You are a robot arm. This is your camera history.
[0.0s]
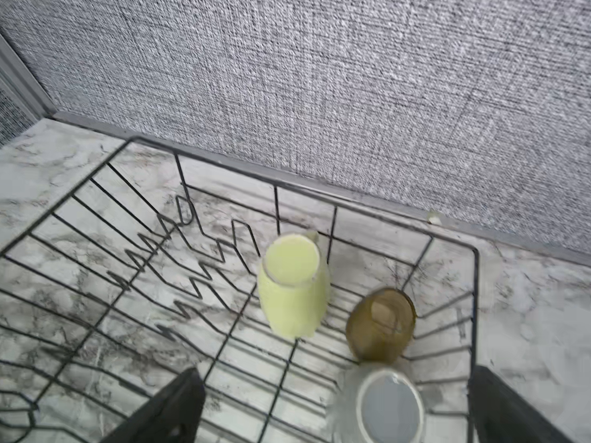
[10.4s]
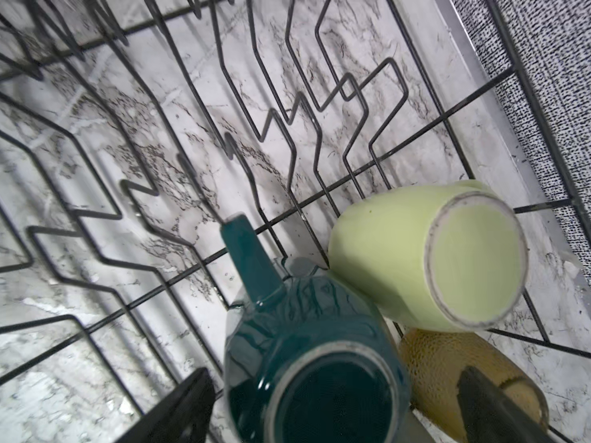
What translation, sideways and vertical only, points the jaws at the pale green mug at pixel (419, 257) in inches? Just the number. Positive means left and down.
-1.5, -1.1
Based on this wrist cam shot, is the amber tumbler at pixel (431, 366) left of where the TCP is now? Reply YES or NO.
NO
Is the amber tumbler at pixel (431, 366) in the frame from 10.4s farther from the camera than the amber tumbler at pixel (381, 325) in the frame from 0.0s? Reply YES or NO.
NO
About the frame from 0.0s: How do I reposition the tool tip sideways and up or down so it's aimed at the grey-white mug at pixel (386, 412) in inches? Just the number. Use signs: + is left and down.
-1.6, 4.5
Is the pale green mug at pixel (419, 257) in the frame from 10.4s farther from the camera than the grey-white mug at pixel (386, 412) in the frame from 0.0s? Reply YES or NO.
NO
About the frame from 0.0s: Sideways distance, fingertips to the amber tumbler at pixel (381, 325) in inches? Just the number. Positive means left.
-1.9
